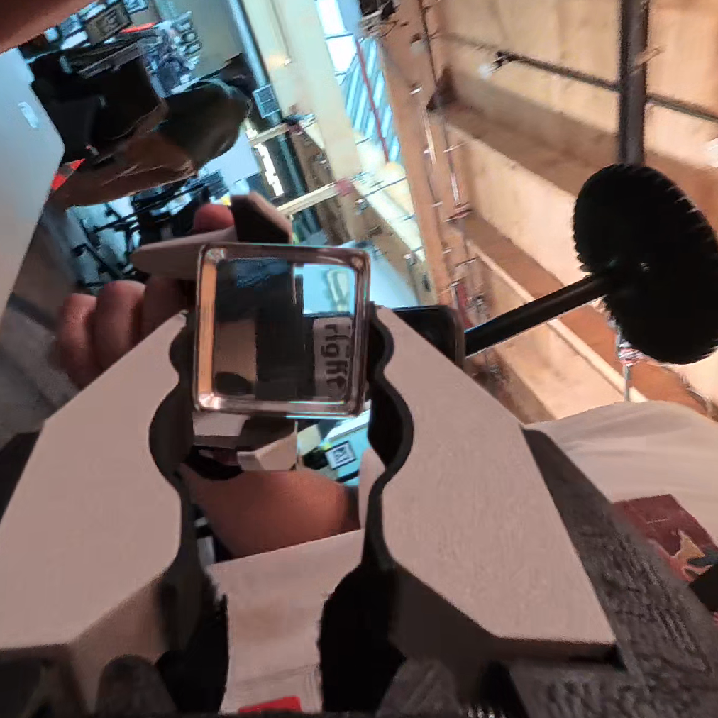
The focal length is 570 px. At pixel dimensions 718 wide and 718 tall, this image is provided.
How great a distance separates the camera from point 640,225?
113.1cm

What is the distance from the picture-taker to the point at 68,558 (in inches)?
2.65

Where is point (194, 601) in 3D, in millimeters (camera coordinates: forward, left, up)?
(76, 24, -34)

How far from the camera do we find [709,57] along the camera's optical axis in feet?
9.474

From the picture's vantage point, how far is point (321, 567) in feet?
1.123

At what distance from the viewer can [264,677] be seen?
11.24 inches

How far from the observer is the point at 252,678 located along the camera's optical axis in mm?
285

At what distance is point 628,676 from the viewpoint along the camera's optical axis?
0.210ft

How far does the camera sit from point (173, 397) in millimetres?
98

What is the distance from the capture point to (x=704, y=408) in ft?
12.866
